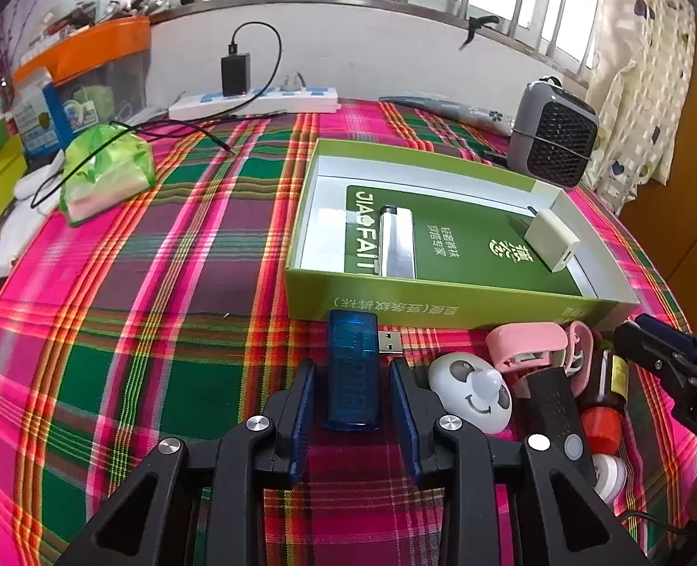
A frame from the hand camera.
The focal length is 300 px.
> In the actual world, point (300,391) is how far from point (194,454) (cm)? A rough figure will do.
4
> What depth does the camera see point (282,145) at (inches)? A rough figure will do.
11
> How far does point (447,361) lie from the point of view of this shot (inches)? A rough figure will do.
5
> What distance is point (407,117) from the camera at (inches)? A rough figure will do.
16
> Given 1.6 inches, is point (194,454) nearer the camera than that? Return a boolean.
False
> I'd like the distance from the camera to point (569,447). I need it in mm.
89
